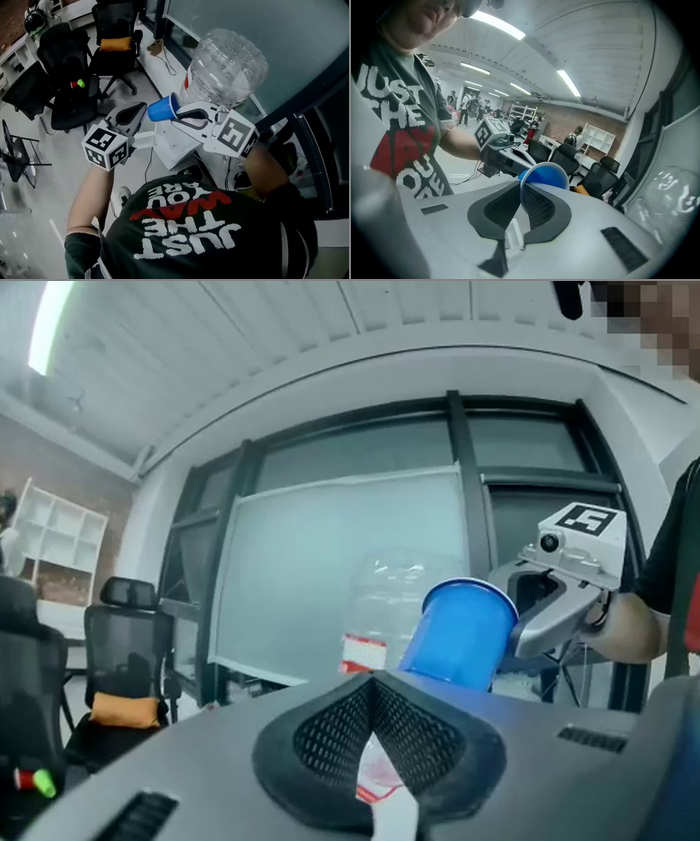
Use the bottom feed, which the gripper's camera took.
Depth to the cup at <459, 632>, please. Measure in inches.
4.1 inches
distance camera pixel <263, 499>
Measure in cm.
146.6 centimeters
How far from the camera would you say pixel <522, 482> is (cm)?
79.6 centimeters
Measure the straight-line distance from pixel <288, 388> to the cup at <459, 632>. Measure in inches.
68.7 inches
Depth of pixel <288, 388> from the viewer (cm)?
122.2 centimeters
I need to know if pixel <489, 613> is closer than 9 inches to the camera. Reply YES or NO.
YES
